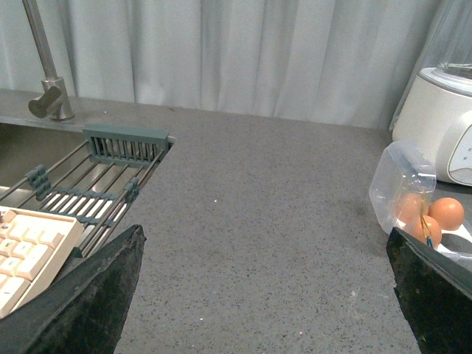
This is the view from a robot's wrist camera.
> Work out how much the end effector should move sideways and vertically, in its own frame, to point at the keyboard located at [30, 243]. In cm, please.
left by 23.2 / down by 14.8
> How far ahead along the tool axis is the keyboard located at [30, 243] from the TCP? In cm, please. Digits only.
16.1
